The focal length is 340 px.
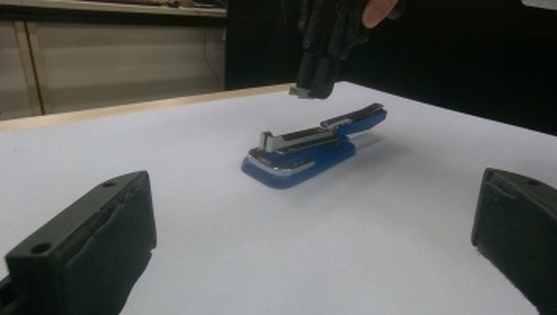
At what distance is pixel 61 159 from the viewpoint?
0.997 feet

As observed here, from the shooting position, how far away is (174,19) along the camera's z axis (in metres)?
1.569

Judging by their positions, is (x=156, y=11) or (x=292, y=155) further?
(x=156, y=11)

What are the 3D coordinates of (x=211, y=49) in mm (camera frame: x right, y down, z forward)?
(-342, -550, 1737)

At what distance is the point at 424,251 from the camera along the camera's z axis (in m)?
0.241

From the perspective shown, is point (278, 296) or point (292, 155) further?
point (292, 155)

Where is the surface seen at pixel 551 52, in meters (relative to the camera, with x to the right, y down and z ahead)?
(0.581, -0.224, 0.719)

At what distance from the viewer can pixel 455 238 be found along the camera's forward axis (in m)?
0.258

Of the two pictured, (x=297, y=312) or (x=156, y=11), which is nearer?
(x=297, y=312)

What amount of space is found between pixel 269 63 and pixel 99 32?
70.3 centimetres

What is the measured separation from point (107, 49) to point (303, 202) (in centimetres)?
145.0

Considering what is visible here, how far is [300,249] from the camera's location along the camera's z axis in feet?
0.753

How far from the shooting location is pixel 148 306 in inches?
6.93

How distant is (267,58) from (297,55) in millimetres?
175

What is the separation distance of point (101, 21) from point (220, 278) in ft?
4.917

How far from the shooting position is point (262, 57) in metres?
1.444

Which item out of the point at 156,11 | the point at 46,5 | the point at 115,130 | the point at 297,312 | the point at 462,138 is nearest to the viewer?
the point at 297,312

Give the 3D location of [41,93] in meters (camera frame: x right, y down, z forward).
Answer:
(-0.931, -0.253, 1.335)

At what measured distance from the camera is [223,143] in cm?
37.6

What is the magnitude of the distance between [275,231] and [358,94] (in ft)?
1.490

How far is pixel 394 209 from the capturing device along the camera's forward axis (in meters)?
0.290

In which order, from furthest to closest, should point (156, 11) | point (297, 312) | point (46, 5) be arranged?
1. point (156, 11)
2. point (46, 5)
3. point (297, 312)

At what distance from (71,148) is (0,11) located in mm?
1247
